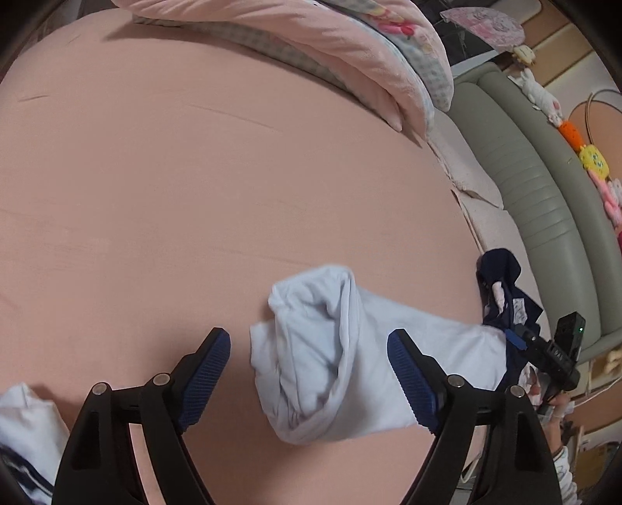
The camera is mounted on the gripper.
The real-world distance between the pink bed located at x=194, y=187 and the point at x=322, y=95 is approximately 39.5 cm.
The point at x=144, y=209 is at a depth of 16.4 cm.
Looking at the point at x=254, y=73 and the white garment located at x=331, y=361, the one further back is the point at x=254, y=73.
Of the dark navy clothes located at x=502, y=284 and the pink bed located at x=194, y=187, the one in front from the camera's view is the pink bed.
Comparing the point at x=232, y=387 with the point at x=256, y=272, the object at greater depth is the point at x=256, y=272.
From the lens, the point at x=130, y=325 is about 13.0 cm away.
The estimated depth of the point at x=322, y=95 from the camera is 42.1 cm.
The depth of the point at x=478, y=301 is 40.8 cm.
